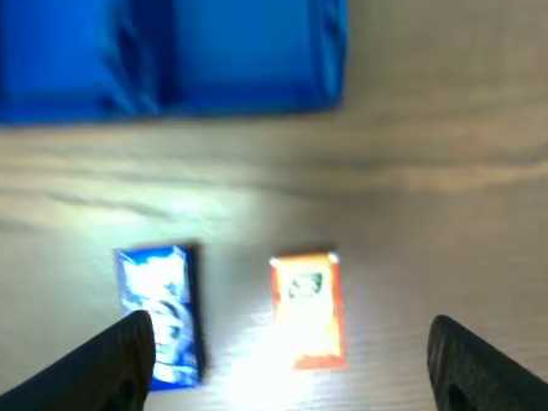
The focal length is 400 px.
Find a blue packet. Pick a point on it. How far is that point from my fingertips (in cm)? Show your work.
Where the fingertips would meet: at (283, 340), depth ≈ 9.6 cm
Blue packet: at (157, 275), depth ≈ 20.0 cm
Forward = object depth − fingertip depth = 20.0 − 9.6 = 10.4 cm
Right of the fingertips ≈ -6.3 cm
Down from the fingertips ≈ 0.6 cm
Total distance = √(forward² + right² + down²) = √(10.4² + (-6.3)² + 0.6²) = 12.2 cm
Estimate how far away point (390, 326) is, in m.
0.23
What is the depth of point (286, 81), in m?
0.22
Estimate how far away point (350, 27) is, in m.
0.23
